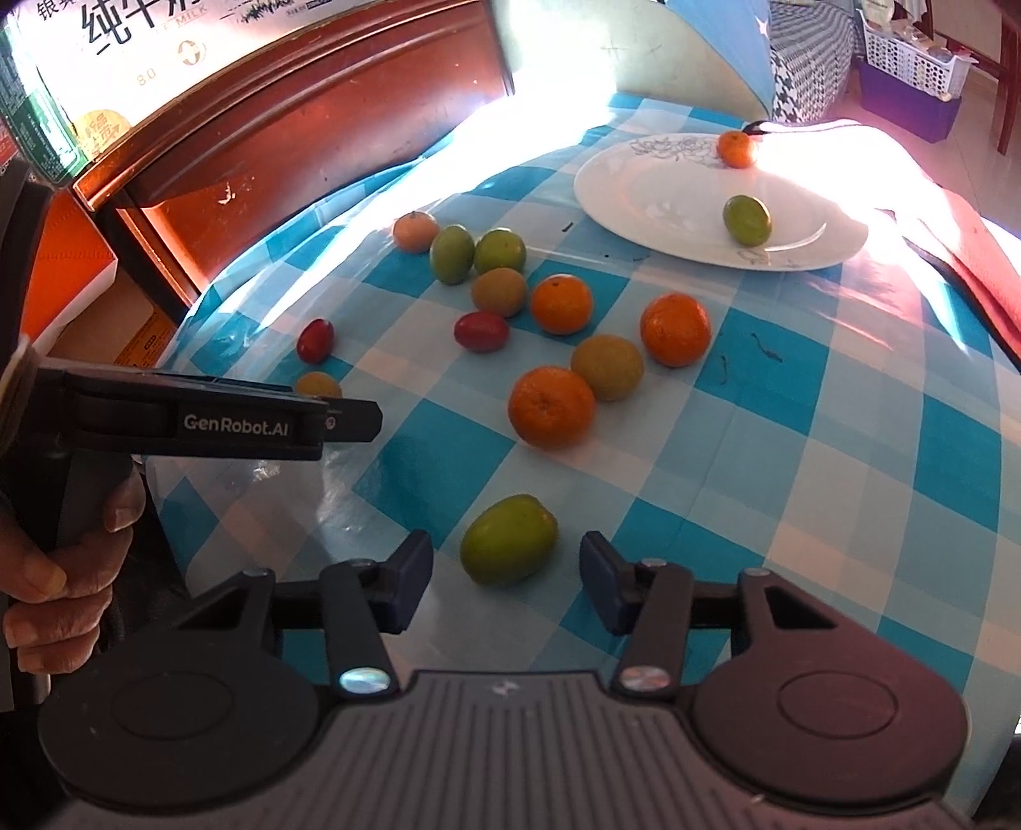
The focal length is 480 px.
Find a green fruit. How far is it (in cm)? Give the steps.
Pixel: (508, 541)
Endpoints: (467, 573), (550, 512)
Span in pixels = sqrt((550 - 467)**2 + (573 - 512)**2) = 103 px
Physical span ~ 3.5 cm
Depth = focal length * physical span / span in pixels = 480 * 3.5 / 103 = 16.3 cm
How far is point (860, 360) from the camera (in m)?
0.18
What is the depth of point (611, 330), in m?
0.23
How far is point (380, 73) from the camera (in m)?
0.35
